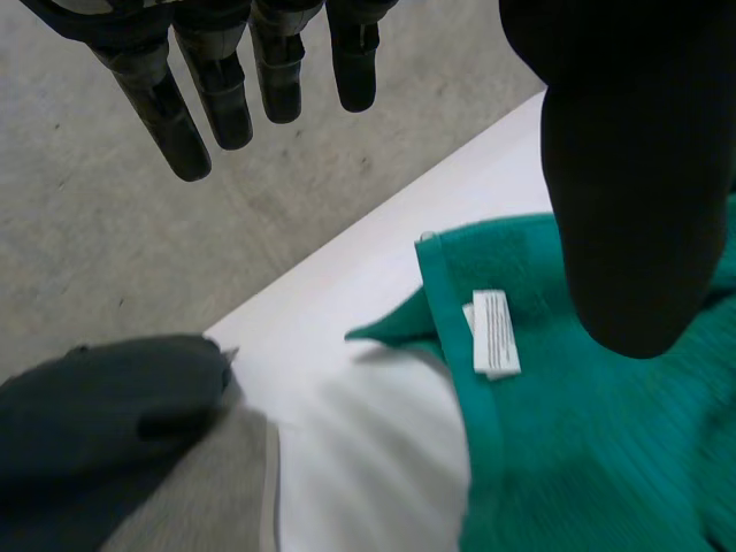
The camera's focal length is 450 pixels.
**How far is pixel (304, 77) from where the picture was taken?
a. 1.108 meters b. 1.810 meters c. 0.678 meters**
c

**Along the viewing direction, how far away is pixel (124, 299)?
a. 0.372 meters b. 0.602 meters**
b

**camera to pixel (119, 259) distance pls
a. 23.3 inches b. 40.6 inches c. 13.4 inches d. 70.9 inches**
a

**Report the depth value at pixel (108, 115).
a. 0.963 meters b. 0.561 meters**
b

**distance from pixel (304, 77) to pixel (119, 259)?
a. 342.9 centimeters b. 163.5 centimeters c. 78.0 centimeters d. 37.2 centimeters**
d

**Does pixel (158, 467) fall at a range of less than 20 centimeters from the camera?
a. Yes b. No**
b

